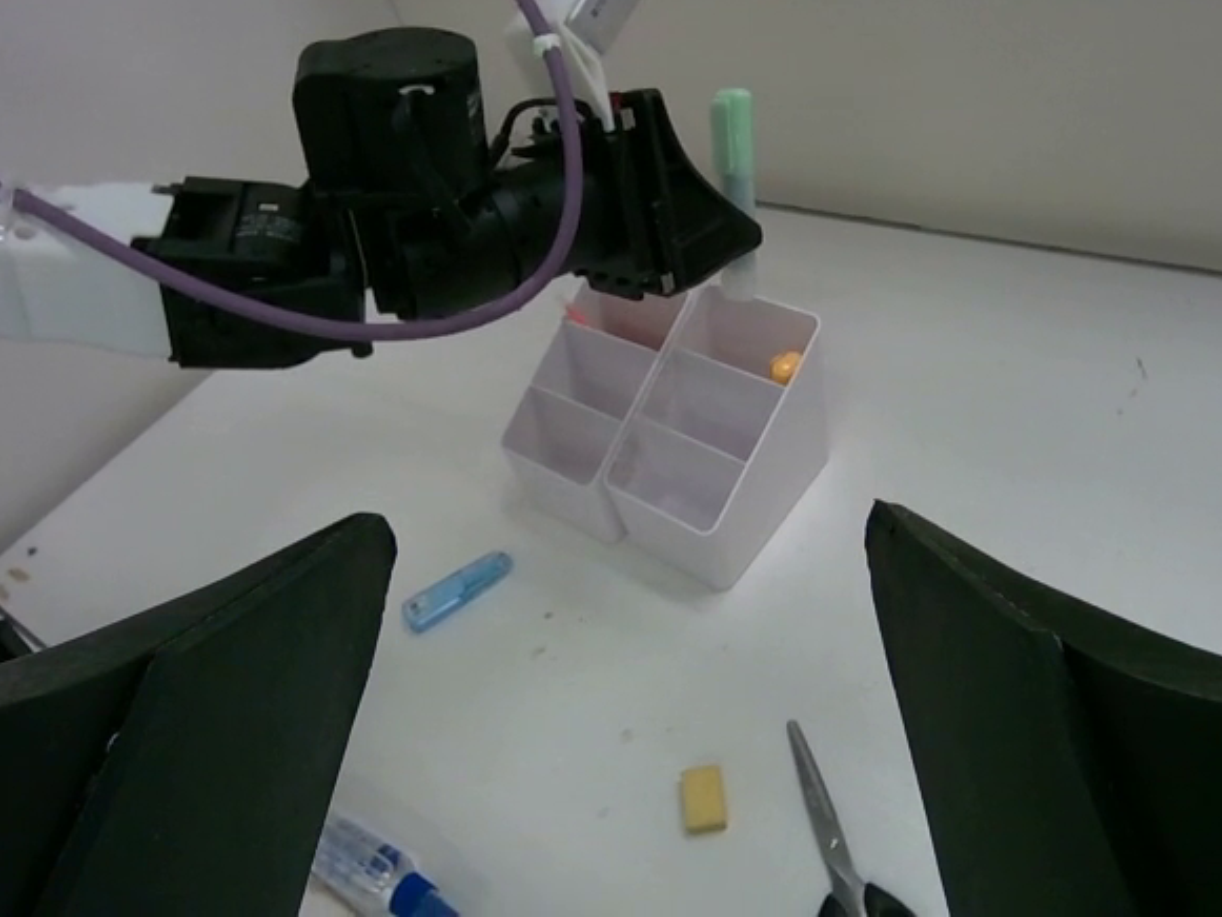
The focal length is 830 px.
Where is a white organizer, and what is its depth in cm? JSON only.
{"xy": [655, 434], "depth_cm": 56.7}
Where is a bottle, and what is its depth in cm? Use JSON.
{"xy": [364, 869], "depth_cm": 47.6}
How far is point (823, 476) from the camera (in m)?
0.614
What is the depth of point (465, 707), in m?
0.549
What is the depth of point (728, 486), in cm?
55.4
